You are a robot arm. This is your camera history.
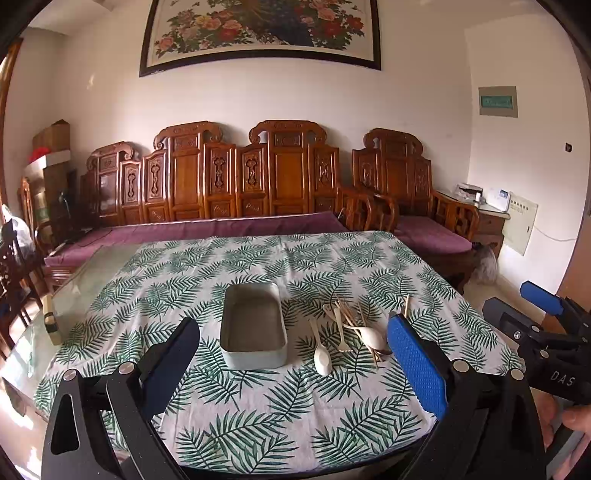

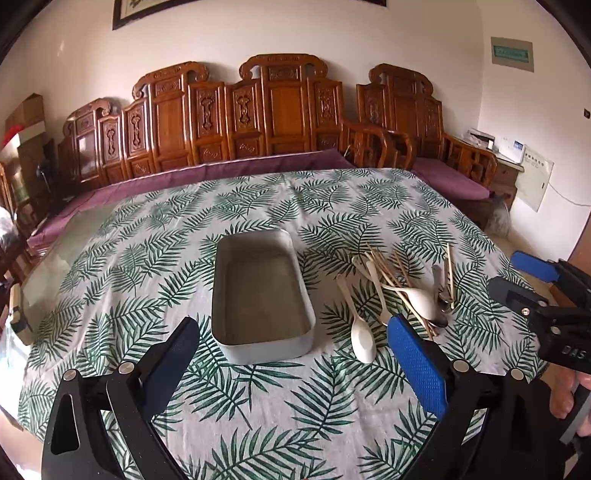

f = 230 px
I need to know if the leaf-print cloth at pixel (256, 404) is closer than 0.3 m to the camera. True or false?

True.

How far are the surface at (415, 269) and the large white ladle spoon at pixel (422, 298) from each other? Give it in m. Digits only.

0.10

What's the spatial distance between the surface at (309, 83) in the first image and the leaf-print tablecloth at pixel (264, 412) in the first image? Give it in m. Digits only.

1.75

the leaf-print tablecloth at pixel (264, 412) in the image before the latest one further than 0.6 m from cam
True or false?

False.

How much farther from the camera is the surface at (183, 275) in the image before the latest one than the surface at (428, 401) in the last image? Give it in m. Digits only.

0.58

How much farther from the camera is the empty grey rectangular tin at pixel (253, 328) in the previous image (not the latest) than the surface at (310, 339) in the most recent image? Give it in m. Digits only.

0.22

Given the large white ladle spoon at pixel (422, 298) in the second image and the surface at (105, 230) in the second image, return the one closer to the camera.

large white ladle spoon at pixel (422, 298) in the second image

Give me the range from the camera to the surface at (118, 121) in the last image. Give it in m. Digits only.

1.04

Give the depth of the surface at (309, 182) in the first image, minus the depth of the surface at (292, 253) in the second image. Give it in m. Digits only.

1.15

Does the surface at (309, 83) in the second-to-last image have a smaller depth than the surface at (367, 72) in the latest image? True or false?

False.

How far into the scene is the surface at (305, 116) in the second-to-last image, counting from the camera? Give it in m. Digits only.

1.46

